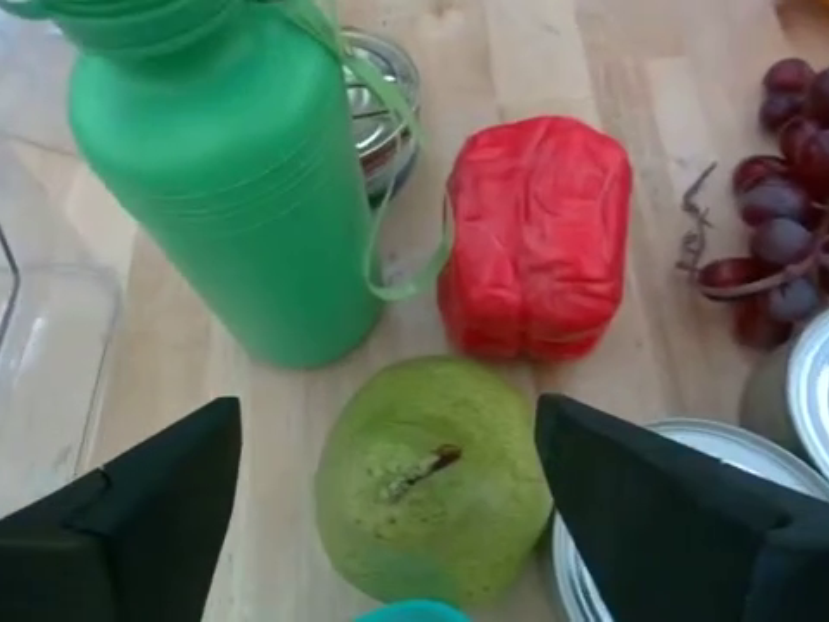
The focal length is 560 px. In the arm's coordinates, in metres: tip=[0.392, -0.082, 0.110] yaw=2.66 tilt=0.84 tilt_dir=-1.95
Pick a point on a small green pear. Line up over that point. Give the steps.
Small green pear: pixel (432, 495)
Spot straight below the gripper: (400, 510)
Offset right in the picture ≈ 0.010 m
Offset up in the picture ≈ -0.007 m (as if seen from straight overhead; perspective puts the point's pixel above the landing spot)
Picture right, in the arm's axes = (cos(yaw), sin(yaw)) = (cos(2.66), sin(2.66)) = (-0.886, 0.463)
Picture up, in the arm's axes = (-sin(yaw), cos(yaw)) = (-0.463, -0.886)
Move = offset right × picture right + offset up × picture up = 0.010 × (-0.886, 0.463) + (-0.007) × (-0.463, -0.886) = (-0.006, 0.011) m
Goal = tip + move = (0.392, -0.082) + (-0.006, 0.011) = (0.386, -0.071) m
Length of the move = √((-0.006)² + 0.011²) = 0.013 m
Lined up before moving (within 0.02 m)? 0.013 < 0.02, so yes
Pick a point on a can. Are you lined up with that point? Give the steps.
Can: pixel (724, 441)
Spot straight below the gripper: (400, 510)
Offset right in the picture ≈ 0.101 m
Offset up in the picture ≈ 0.011 m
Picture right, in the arm's axes = (cos(yaw), sin(yaw)) = (cos(2.66), sin(2.66)) = (-0.886, 0.463)
Picture up, in the arm's axes = (-sin(yaw), cos(yaw)) = (-0.463, -0.886)
Move = offset right × picture right + offset up × picture up = 0.101 × (-0.886, 0.463) + 0.011 × (-0.463, -0.886) = (-0.095, 0.037) m
Goal = tip + move = (0.392, -0.082) + (-0.095, 0.037) = (0.297, -0.045) m
Length of the move = √((-0.095)² + 0.037²) = 0.102 m
Lined up (within 0.02 m)? 0.102 ≥ 0.02, so no
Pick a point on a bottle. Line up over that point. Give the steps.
Bottle: pixel (211, 114)
Spot straight below the gripper: (400, 510)
Offset right in the picture ≈ -0.035 m
Offset up in the picture ≈ 0.063 m
Picture right, in the arm's axes = (cos(yaw), sin(yaw)) = (cos(2.66), sin(2.66)) = (-0.886, 0.463)
Picture up, in the arm's axes = (-sin(yaw), cos(yaw)) = (-0.463, -0.886)
Move = offset right × picture right + offset up × picture up = -0.035 × (-0.886, 0.463) + 0.063 × (-0.463, -0.886) = (0.002, -0.072) m
Goal = tip + move = (0.392, -0.082) + (0.002, -0.072) = (0.394, -0.154) m
Length of the move = √(0.002² + (-0.072)²) = 0.072 m
Lined up before moving (within 0.02 m)? 0.072 ≥ 0.02, so no
